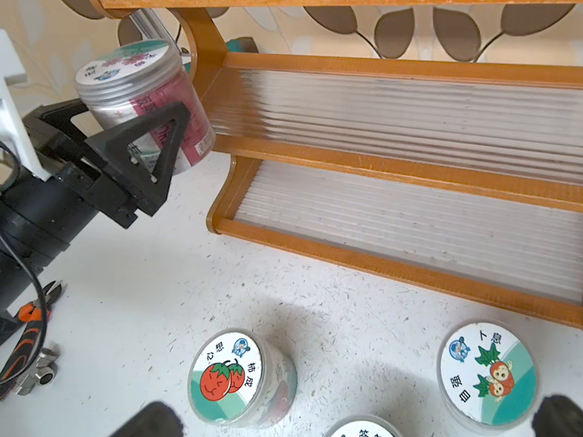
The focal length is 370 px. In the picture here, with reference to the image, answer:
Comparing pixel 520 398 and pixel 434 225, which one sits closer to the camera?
pixel 520 398

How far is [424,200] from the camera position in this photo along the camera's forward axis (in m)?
0.474

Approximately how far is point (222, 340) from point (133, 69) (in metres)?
0.245

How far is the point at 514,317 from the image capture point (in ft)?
1.198

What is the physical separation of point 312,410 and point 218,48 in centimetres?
43.1

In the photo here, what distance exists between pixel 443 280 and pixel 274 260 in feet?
0.755

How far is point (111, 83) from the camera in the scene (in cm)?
31.4

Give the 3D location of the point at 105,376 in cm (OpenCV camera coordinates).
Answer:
(-23.8, 19.4, 53.0)

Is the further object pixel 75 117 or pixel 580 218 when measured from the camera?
pixel 580 218

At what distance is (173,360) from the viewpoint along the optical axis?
0.503 meters

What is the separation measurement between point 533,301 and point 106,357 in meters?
0.546

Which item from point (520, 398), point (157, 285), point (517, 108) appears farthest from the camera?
point (157, 285)

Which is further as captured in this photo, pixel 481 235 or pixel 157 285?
pixel 157 285

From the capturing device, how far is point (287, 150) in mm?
388

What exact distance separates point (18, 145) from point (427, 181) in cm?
30.3

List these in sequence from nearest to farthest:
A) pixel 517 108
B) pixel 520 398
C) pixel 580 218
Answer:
pixel 520 398
pixel 517 108
pixel 580 218

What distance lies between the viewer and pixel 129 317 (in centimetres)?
56.4

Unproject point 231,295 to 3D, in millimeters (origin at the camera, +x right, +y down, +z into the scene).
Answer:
(-76, 97, 518)

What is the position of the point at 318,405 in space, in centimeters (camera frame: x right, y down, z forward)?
(3.3, 19.2, 40.7)

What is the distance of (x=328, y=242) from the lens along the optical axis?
0.500 metres

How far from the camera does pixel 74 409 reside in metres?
0.525

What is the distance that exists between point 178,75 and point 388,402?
0.359 meters

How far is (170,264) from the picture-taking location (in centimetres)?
58.4
